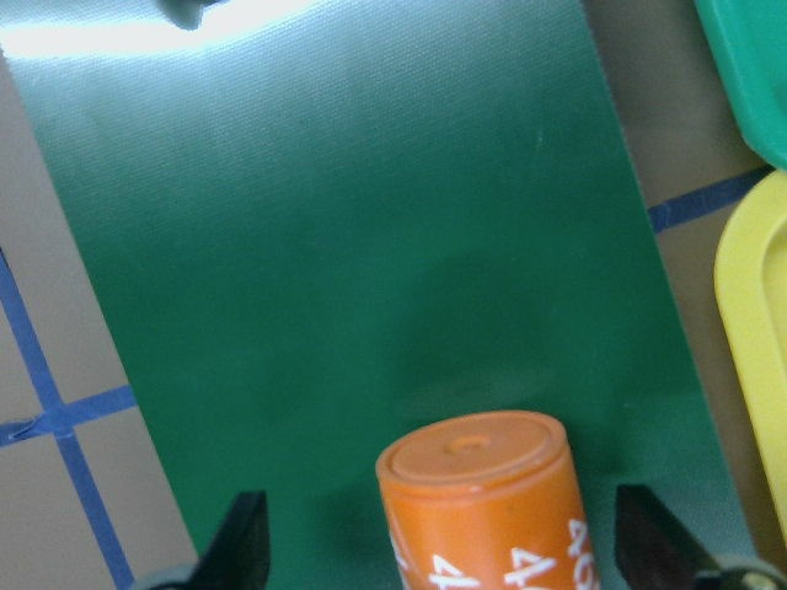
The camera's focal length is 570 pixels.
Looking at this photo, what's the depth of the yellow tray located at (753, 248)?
That's 17.7 centimetres.

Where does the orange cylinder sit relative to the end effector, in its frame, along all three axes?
0.6 centimetres right, 2.1 centimetres up and 3.8 centimetres back to get there.

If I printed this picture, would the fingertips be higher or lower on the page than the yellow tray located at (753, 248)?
The fingertips are lower in the picture.

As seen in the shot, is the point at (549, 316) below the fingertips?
No.

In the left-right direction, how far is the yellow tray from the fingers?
Maybe 9.9 centimetres right.

